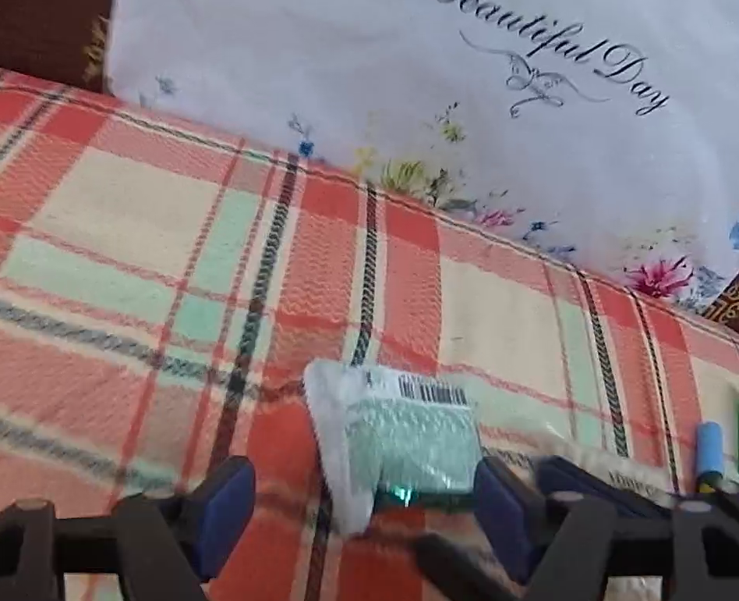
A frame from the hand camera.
Give me the depth of the spot at [120, 545]. Report lengths in mm. Leave out the unit. -> 76
Say how far the spot at [687, 384] is from the spot at [243, 141]. Report lengths in mm. Leave out the unit. -> 312
How far does the spot at [677, 176] lie from the point of view of this shot? Report lengths in mm. Leave out the unit. -> 333
The spot at [243, 141]: less than 200 mm from camera? Write 1 for yes and 0 for no. -> 0
Distance of the spot at [295, 467] from the lens? Report lengths in mm. Leave out the unit. -> 195
Is the distance from the camera to the spot at [687, 384] smaller than the distance from the camera to the spot at [623, 16]? Write 1 for yes and 0 for no. -> 0
The spot at [716, 333]: more than 600 mm from the lens or not? Write 1 for yes and 0 for no. -> 0
How far is the spot at [623, 16] to the spot at [120, 545]? Report lengths in mm. Leave out the unit. -> 322
